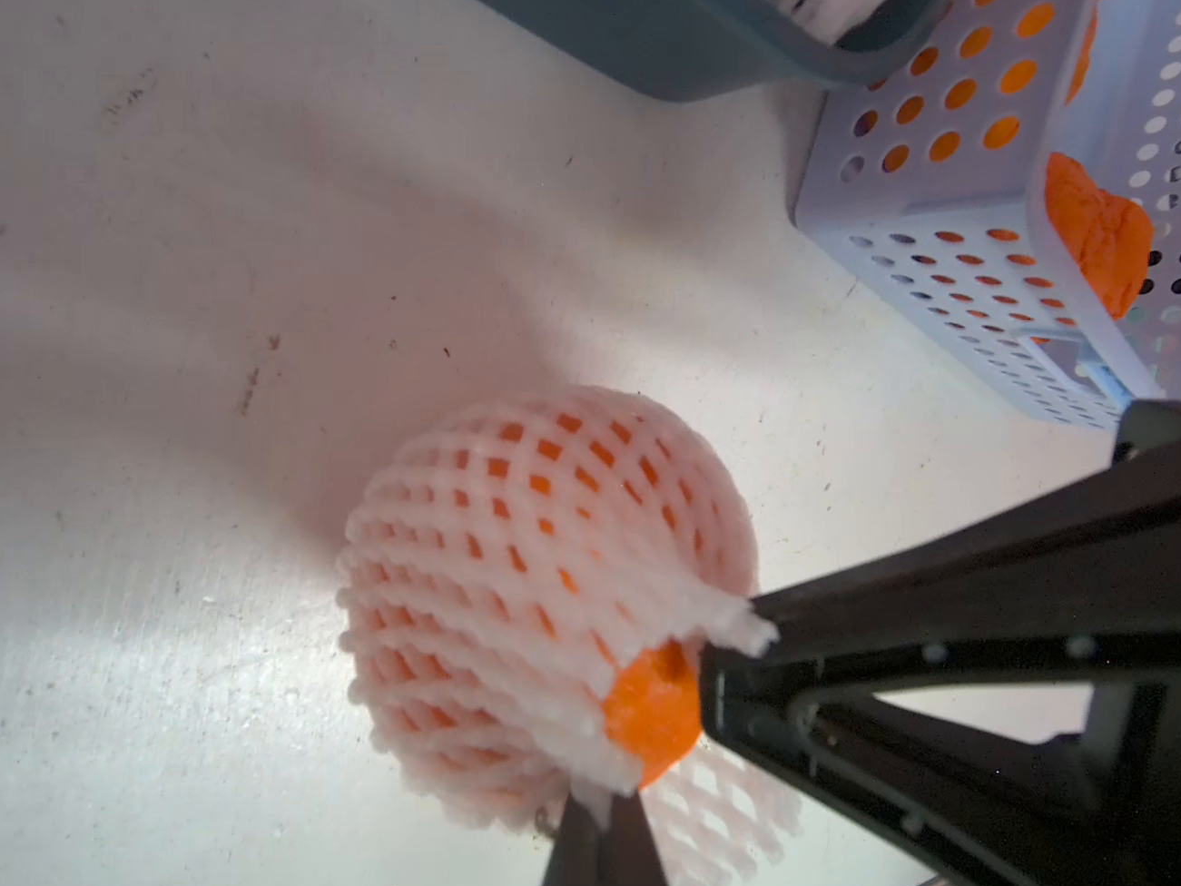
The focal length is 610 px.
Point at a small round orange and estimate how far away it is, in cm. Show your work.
Position in the image: (652, 709)
Opposite edges: (616, 744), (697, 676)
Span in pixels = sqrt((697 - 616)^2 + (744 - 676)^2) = 106 px
Physical span: about 1.7 cm
Depth = focal length * physical span / span in pixels = 610 * 1.7 / 106 = 9.8 cm
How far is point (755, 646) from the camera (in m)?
0.093
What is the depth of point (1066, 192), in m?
0.219
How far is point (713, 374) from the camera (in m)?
0.207
